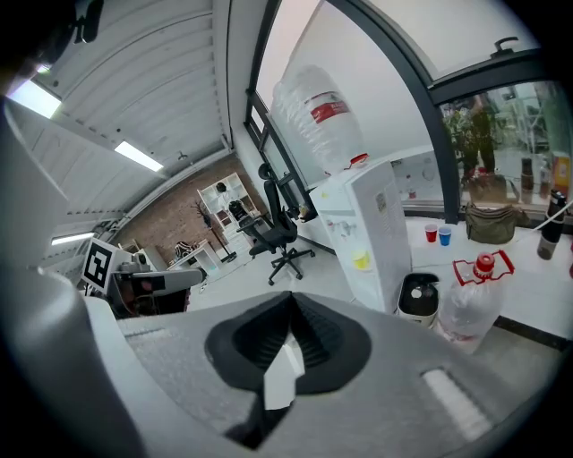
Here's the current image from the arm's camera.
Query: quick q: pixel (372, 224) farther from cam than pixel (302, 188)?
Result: No.
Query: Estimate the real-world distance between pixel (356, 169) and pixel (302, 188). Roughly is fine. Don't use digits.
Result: One hundred fifty-six centimetres.
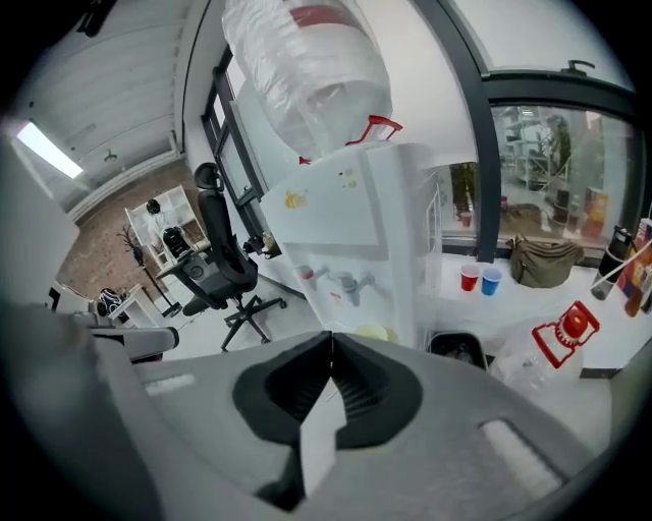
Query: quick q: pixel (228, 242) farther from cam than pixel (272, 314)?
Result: No.
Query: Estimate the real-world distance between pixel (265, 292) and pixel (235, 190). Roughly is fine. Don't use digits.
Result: One hundred fifty-five centimetres.
